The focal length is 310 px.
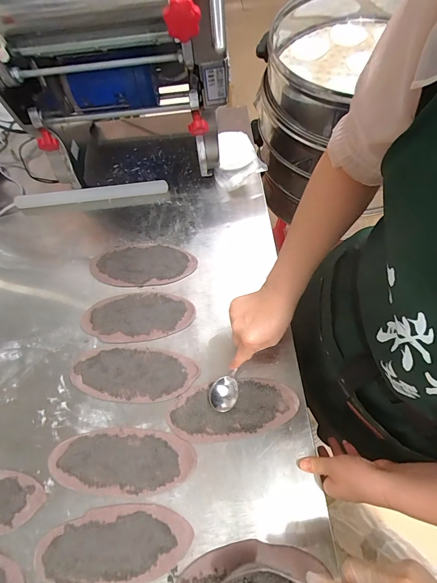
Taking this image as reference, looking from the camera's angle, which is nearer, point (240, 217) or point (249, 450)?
point (249, 450)

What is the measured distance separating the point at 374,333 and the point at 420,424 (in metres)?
0.125

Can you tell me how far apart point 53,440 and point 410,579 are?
1.511ft

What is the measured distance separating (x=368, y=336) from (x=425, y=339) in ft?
0.331

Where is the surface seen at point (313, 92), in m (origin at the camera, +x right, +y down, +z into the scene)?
(0.205, -0.430, 0.676)

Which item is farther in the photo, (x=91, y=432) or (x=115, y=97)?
(x=115, y=97)

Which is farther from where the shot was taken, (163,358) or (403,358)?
(163,358)

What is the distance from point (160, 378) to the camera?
0.500m

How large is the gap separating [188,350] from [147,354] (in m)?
0.068

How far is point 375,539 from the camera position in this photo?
753 millimetres

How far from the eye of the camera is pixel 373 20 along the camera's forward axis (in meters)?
0.846

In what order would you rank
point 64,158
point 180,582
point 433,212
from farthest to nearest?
point 64,158 > point 180,582 > point 433,212

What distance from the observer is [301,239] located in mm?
402

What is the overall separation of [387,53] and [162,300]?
1.446 ft

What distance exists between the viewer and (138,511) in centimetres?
42.3

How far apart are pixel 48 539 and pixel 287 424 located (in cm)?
35.7

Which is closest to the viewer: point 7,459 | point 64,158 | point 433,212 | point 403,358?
point 433,212

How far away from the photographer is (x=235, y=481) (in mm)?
436

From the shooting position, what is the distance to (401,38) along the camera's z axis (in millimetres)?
230

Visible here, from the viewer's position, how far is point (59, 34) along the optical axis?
0.437m

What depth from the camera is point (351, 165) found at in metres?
0.348

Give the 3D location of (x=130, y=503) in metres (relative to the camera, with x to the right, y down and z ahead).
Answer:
(-0.120, 0.289, 0.427)

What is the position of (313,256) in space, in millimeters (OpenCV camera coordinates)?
(122, -45, 404)
